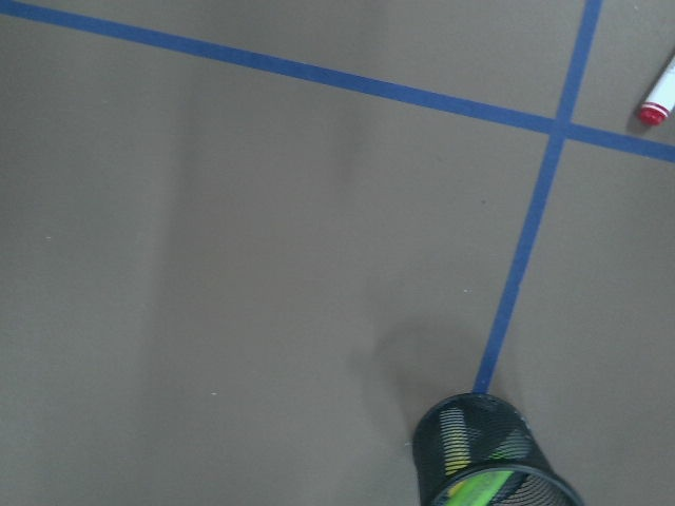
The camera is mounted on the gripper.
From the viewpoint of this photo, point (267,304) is 33.7 cm away.
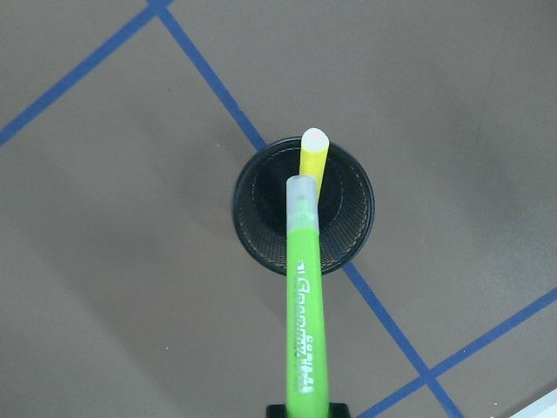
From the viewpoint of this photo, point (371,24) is 32.9 cm away.
